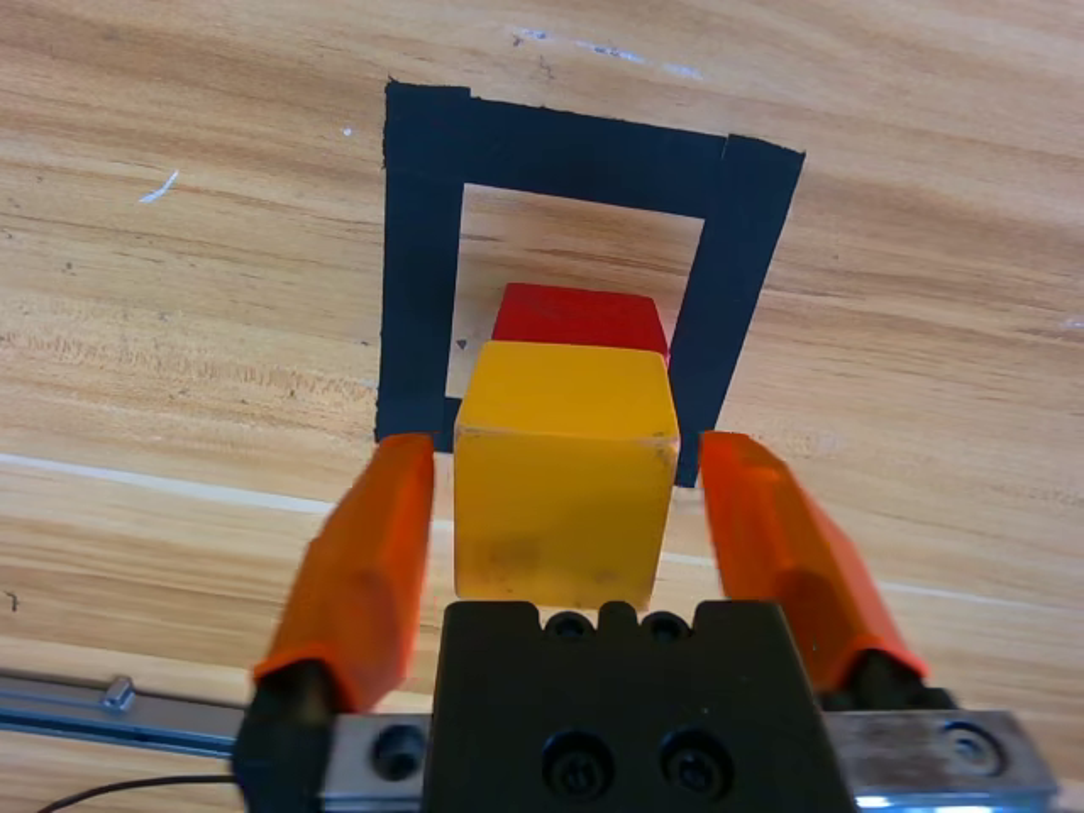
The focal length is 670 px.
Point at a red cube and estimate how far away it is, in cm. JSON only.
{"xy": [547, 314], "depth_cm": 16.0}
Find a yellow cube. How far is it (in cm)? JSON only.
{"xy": [566, 431], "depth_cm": 11.3}
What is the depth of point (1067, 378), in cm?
18.8
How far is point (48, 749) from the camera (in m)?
0.30
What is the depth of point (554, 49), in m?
0.15
